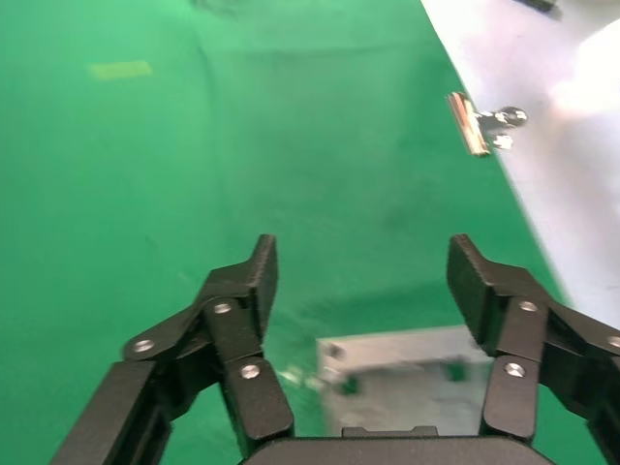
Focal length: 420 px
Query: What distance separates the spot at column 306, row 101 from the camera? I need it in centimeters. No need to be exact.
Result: 38 cm
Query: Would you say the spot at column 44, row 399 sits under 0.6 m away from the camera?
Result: yes
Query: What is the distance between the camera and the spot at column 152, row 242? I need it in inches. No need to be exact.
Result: 12 in
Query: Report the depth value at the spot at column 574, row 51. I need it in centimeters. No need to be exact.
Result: 54 cm
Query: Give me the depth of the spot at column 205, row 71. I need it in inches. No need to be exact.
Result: 16 in
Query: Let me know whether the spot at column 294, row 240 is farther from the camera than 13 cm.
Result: yes
